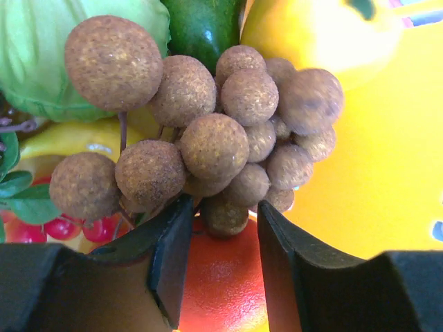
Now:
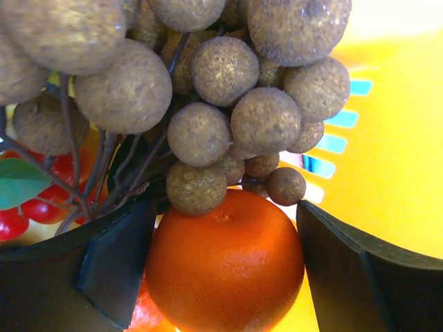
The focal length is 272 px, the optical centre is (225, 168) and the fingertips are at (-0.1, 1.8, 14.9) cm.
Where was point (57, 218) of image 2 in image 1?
[73, 234]
